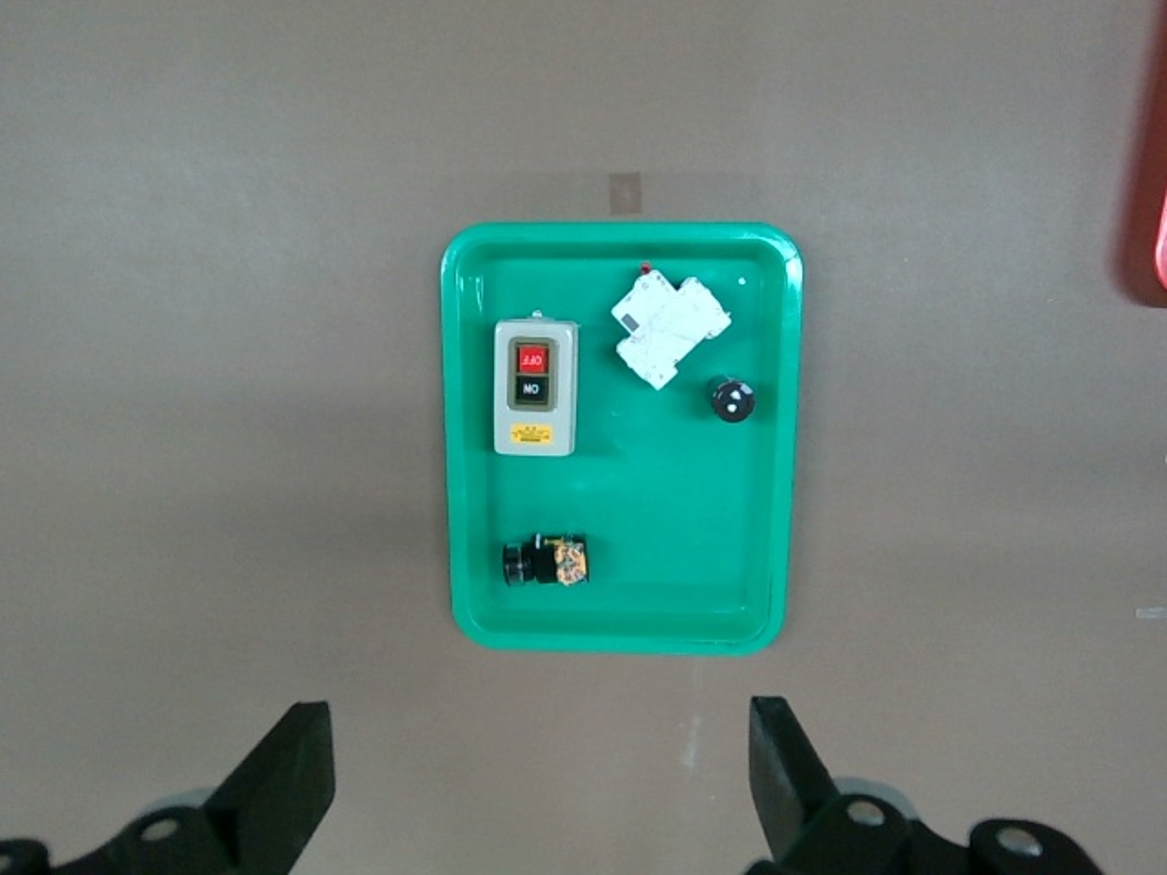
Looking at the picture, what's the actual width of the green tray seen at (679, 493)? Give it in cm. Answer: 26.0cm
